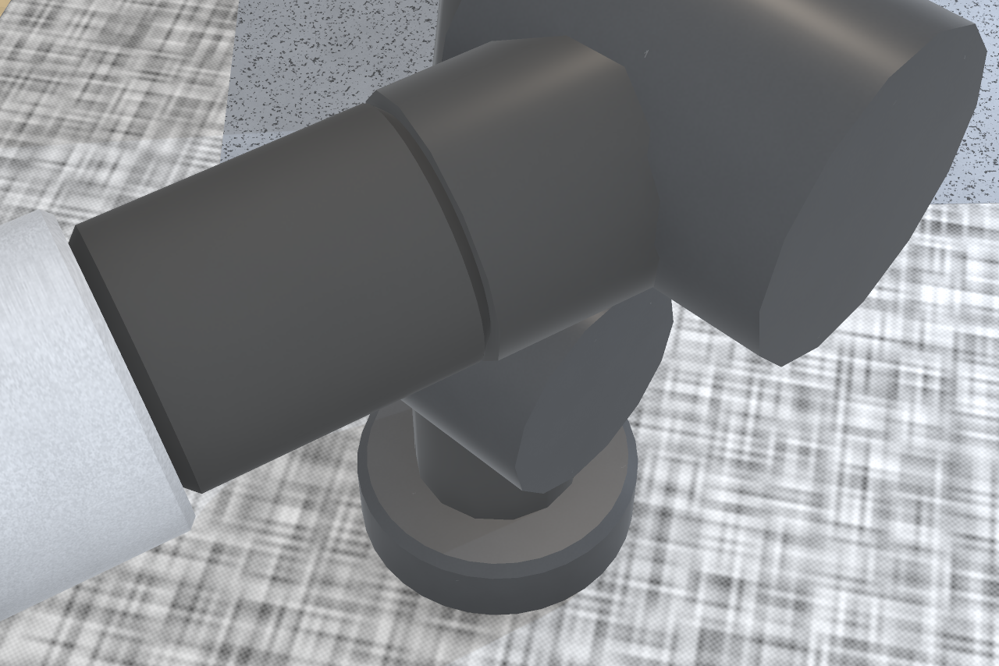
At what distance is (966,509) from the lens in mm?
637

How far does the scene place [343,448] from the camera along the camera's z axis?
0.66 metres

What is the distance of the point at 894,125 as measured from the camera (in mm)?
321

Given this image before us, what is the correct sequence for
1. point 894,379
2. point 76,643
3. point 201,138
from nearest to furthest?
1. point 76,643
2. point 894,379
3. point 201,138

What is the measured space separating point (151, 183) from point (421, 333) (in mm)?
468

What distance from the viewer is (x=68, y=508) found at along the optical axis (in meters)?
0.29

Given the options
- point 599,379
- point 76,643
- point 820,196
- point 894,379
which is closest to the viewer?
point 820,196

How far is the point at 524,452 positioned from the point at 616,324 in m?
0.05

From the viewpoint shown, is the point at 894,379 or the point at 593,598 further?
the point at 894,379

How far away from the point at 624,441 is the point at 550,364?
127 millimetres

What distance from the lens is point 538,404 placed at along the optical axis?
50.0 cm

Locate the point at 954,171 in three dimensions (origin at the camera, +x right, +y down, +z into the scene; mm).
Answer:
(218, -77, 759)

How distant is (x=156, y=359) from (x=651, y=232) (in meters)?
0.10

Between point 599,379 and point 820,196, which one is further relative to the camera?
point 599,379

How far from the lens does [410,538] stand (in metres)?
0.59

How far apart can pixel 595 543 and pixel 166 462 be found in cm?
31.2

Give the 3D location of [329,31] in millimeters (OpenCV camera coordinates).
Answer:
(-88, -157, 823)

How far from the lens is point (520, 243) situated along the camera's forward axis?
0.32 meters

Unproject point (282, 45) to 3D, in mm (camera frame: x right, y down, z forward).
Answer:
(-112, -149, 816)

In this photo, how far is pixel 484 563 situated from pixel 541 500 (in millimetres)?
32

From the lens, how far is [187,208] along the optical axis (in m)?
0.31

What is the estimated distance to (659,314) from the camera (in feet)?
1.77

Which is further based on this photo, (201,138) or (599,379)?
(201,138)
